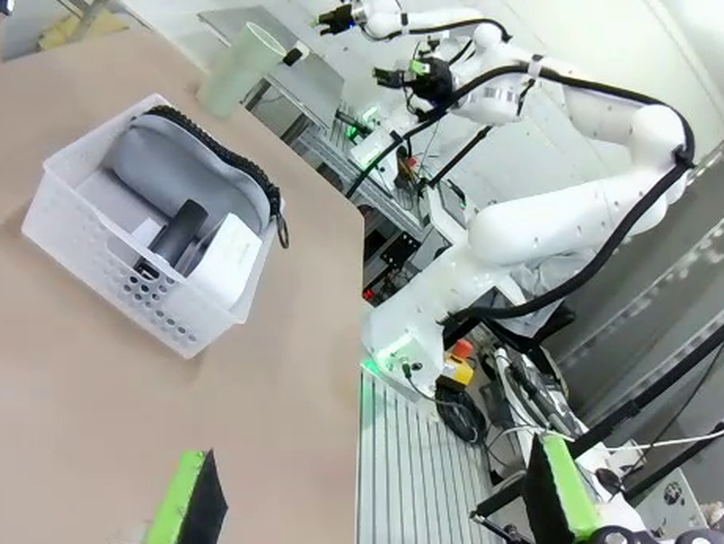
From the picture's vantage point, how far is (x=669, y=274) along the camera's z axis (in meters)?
3.656

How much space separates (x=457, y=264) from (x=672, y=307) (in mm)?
3207

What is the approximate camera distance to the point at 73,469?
0.329 meters

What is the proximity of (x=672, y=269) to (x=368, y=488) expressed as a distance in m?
3.626

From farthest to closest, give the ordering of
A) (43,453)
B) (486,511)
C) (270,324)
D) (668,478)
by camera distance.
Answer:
(668,478), (486,511), (270,324), (43,453)

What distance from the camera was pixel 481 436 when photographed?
117.9cm

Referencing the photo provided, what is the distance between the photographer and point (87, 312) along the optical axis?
0.435 m

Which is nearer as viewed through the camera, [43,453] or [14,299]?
[43,453]

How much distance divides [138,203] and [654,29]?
137.21 inches

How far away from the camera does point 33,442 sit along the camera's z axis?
1.045 ft

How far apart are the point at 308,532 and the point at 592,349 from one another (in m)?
3.783

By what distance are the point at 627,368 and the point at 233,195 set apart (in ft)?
11.844

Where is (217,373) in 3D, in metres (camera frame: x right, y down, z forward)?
(-0.133, 0.094, 0.511)

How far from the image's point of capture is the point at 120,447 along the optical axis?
0.372 meters

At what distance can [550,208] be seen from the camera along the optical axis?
0.921m

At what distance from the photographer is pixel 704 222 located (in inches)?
142.53

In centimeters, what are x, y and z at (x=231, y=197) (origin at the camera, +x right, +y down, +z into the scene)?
(-14.3, -8.3, 61.3)

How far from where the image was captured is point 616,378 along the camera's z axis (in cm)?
358.8

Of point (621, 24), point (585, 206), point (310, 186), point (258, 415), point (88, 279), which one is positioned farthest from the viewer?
point (621, 24)

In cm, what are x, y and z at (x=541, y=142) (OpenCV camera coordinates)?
(111.4, -80.2, 336.2)

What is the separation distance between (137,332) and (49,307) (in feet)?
0.278

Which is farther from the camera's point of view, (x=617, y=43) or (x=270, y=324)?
(x=617, y=43)

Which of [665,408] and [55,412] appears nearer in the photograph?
[55,412]
